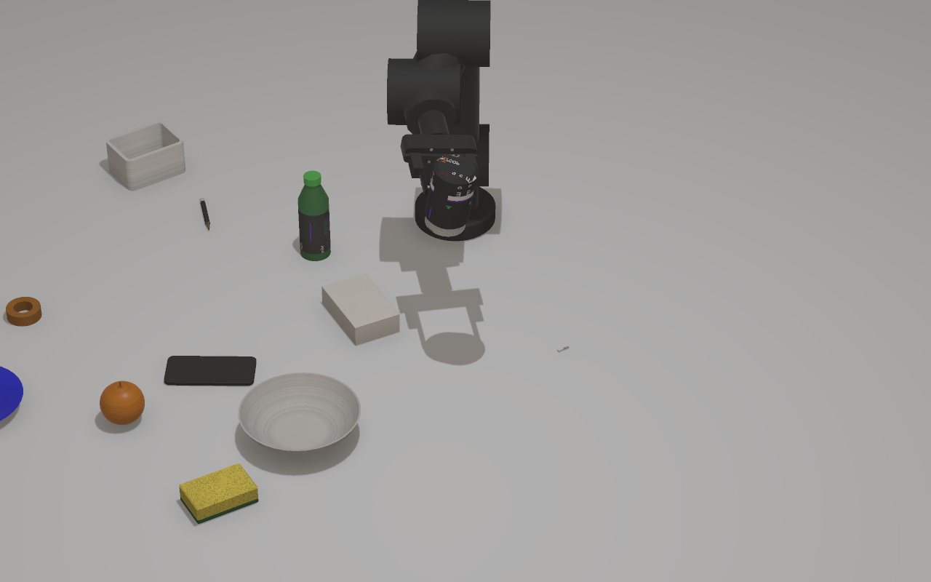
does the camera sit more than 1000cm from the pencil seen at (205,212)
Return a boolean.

false

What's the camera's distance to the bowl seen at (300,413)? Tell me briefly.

Approximately 364cm.

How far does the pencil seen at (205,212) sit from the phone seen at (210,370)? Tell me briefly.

45cm

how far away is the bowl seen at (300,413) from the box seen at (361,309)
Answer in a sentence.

My estimate is 25cm.

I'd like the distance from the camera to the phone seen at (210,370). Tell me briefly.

Looks like 372cm.

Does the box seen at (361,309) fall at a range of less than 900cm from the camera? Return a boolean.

true

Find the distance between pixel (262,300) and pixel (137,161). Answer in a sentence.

I'd say 42cm.

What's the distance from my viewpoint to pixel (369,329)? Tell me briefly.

Somewhere near 378cm.

